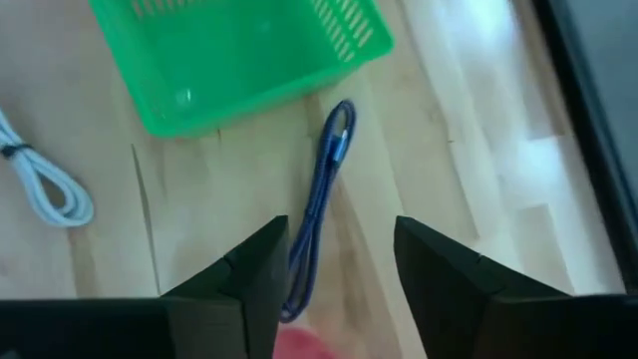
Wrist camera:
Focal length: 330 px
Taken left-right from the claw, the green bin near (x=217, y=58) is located 82 mm to the left.
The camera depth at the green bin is 231 mm.
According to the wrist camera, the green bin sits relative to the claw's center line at 55 mm up.
